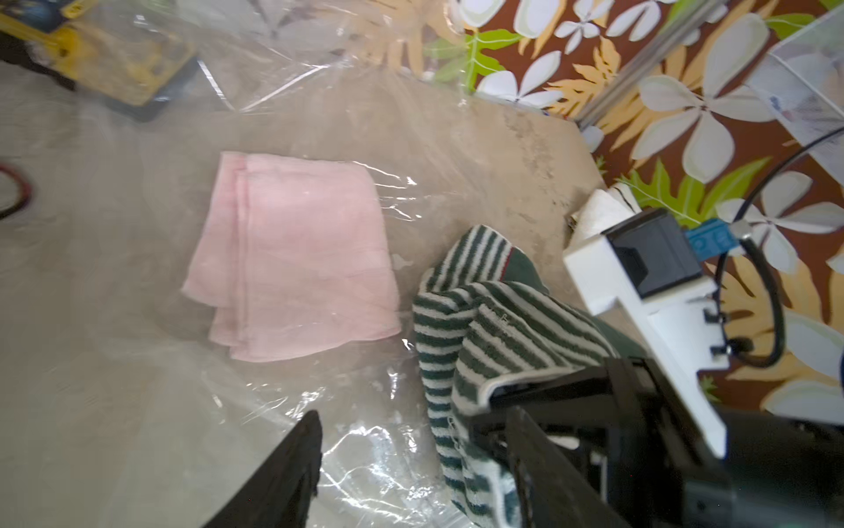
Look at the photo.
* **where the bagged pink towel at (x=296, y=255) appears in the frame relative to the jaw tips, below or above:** above
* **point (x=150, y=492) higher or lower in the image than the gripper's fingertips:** lower
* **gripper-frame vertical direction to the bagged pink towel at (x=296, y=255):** down
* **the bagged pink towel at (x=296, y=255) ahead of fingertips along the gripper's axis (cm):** 20.7
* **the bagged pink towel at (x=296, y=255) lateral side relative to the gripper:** left
